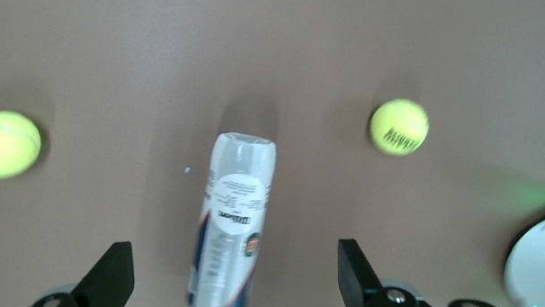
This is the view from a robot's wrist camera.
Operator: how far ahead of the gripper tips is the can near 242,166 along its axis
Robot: around 8.6 in
